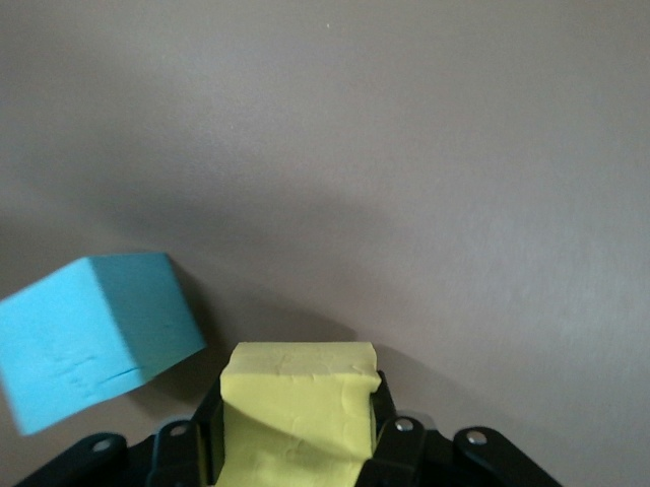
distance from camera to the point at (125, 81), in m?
about 0.223 m
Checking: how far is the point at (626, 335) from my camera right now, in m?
about 0.187 m
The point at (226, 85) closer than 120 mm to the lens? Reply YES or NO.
NO
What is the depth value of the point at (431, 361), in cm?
about 20.1 cm
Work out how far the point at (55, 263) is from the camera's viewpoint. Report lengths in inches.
about 9.1 in
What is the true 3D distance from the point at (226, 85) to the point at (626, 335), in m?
about 0.239 m
